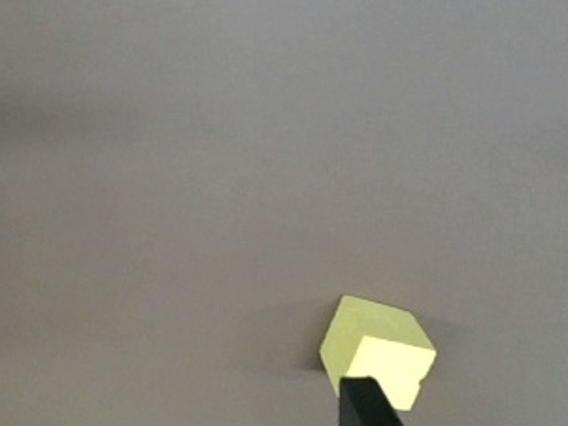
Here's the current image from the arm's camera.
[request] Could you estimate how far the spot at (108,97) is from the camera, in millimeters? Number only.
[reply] 521
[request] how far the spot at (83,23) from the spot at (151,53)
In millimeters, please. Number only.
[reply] 53
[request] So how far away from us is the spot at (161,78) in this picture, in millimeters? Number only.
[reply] 523
